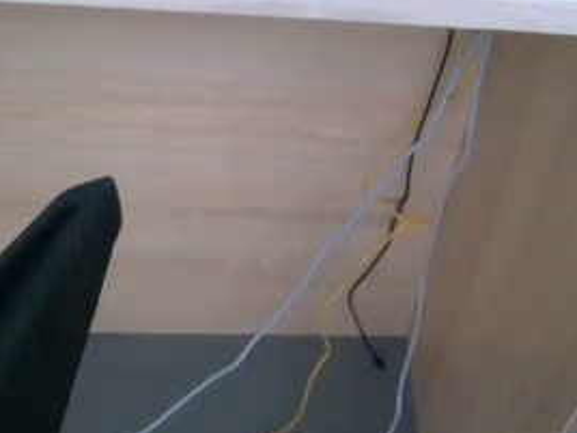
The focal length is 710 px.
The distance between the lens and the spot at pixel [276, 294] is 122.2 cm.
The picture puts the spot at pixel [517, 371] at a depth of 73.3 cm.
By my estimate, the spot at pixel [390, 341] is 127.9 cm from the camera.
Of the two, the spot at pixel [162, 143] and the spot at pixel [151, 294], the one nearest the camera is the spot at pixel [162, 143].
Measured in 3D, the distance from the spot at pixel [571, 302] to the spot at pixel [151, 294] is 78.6 cm.
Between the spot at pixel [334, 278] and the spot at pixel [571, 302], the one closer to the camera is the spot at pixel [571, 302].
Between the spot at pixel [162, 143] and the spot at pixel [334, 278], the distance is 38.1 cm.
